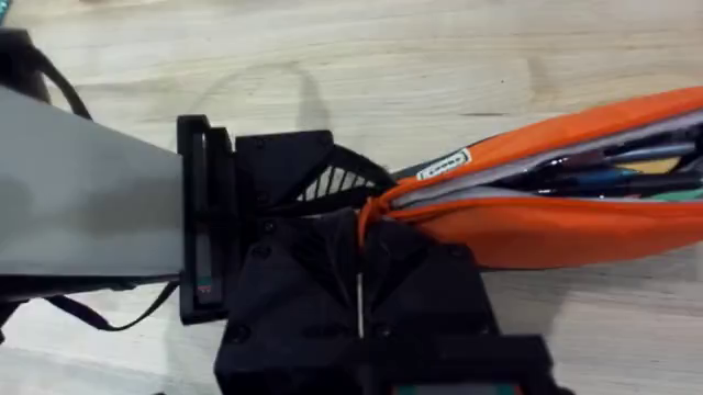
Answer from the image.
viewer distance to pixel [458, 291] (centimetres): 12.5
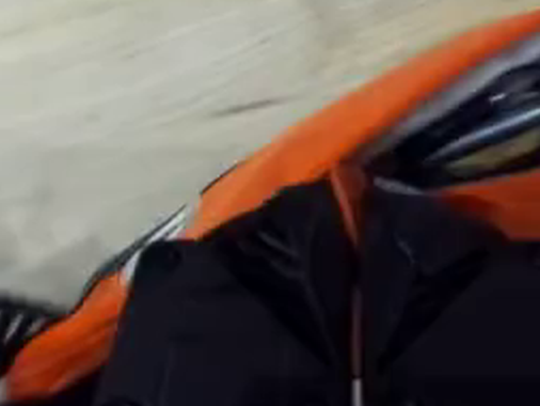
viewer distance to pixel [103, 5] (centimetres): 35.1
